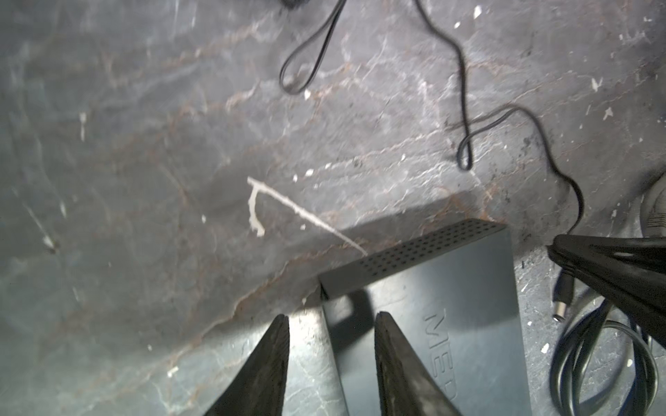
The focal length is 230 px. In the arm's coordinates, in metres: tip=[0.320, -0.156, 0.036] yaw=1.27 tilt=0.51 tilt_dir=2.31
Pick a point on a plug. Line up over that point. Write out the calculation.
Plug: at (562, 302)
Where the gripper would land: (328, 329)
Offset right in the image ≈ 0.136 m
Offset up in the image ≈ -0.006 m (measured parallel to the ground, though from here the point appears above the landing spot)
Image right, in the arm's axes = (cos(yaw), sin(yaw)) = (cos(1.27), sin(1.27)) = (0.296, 0.955)
Image up, in the arm's axes = (-sin(yaw), cos(yaw)) = (-0.955, 0.296)
Move = offset right × image right + offset up × image up = 0.136 × (0.296, 0.955) + (-0.006) × (-0.955, 0.296) = (0.046, 0.128) m
Target = tip + move = (0.320, -0.156) + (0.046, 0.128) = (0.366, -0.028) m
Length of the move = √(0.046² + 0.128²) = 0.136 m
Lined up before the move (within 0.02 m)? 0.136 ≥ 0.02, so no
